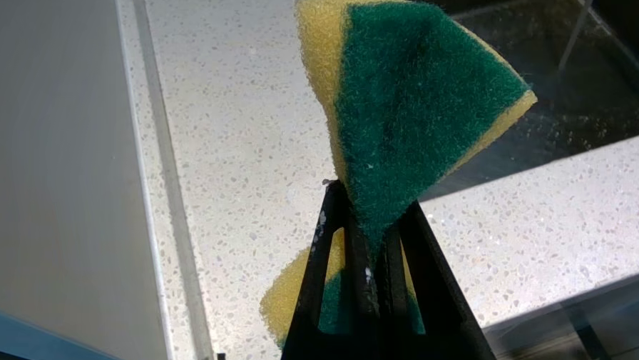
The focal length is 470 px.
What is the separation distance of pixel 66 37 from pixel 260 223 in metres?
0.171

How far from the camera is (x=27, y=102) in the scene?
186 mm

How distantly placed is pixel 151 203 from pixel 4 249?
17.2 centimetres

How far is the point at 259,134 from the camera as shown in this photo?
0.389 meters

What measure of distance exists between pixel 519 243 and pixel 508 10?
55.6 centimetres

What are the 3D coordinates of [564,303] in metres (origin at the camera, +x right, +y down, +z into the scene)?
(0.167, 0.085, 0.307)

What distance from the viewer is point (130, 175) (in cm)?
29.4

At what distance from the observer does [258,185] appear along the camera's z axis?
0.365 metres

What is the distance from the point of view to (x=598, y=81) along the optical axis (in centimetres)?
68.2

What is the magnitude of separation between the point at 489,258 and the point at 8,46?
300 mm

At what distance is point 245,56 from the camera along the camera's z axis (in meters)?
0.432

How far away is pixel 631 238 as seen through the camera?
0.330 meters

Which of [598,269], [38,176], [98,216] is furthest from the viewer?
[598,269]

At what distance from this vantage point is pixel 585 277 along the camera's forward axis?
1.033 feet

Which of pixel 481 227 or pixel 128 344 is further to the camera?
pixel 481 227

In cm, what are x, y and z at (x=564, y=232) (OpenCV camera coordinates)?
(17.9, 3.9, 33.3)

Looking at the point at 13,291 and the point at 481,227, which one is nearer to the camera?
the point at 13,291

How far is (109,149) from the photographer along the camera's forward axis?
0.879ft

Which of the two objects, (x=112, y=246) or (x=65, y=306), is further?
(x=112, y=246)

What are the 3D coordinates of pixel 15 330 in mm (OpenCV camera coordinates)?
(-93, 46, 137)

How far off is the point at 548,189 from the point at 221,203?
251mm

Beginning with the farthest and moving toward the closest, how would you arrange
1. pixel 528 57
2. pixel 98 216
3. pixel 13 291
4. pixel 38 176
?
pixel 528 57 → pixel 98 216 → pixel 38 176 → pixel 13 291

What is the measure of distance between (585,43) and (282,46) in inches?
21.01
